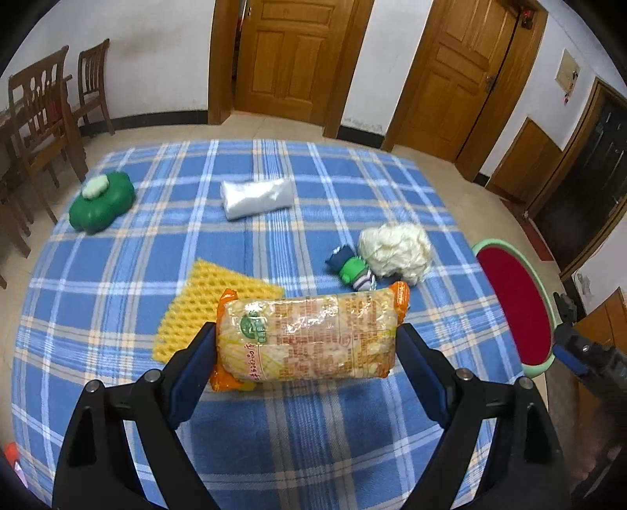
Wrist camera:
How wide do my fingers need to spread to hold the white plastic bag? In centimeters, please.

3.4

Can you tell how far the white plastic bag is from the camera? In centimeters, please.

22.7

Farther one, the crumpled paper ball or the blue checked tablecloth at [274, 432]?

crumpled paper ball

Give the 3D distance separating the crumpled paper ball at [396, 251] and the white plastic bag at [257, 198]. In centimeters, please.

13.9

